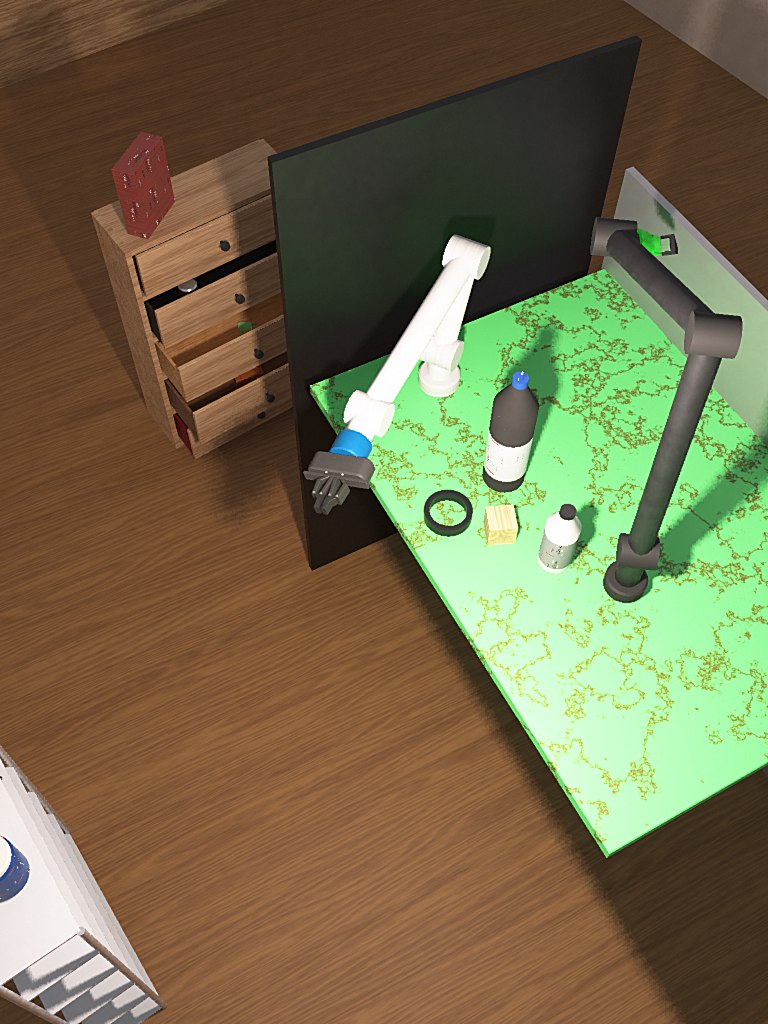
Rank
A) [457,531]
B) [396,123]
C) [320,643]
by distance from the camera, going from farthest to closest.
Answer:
[320,643], [457,531], [396,123]

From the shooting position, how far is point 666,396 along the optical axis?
229.5 cm

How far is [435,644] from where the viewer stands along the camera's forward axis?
298.5cm

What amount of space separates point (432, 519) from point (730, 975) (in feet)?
4.567

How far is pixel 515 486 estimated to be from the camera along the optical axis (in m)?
2.141

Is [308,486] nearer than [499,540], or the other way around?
[499,540]

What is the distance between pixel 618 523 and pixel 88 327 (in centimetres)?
224.7

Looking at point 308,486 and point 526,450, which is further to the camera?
point 308,486

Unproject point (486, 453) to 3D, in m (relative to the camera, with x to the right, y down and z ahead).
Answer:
(0.206, -0.118, 2.097)

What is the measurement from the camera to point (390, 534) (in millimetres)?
3178

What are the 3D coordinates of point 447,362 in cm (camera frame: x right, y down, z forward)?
(13.4, -31.4, 219.3)

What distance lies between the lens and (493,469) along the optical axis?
210.0 cm

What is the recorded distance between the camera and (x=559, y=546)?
1964 millimetres

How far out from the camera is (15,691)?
2895 millimetres

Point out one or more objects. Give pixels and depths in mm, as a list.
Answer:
- bottle (559,539): 1946 mm

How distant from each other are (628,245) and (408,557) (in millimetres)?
1575

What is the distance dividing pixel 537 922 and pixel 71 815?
3.998 feet

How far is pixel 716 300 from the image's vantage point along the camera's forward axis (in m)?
2.179
